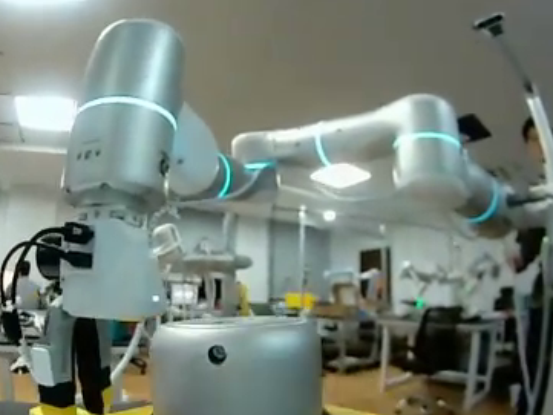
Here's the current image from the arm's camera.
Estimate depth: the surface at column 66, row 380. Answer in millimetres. I'd estimate 187 mm.
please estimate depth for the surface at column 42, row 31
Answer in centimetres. Estimated at 157.5 cm.
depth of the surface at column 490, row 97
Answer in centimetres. 227.7 cm, roughly.
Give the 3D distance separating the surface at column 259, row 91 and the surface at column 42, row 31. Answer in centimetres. I get 179.6 cm.
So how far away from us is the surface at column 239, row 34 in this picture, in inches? Estimated at 78.6 in.
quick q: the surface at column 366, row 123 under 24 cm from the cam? nope
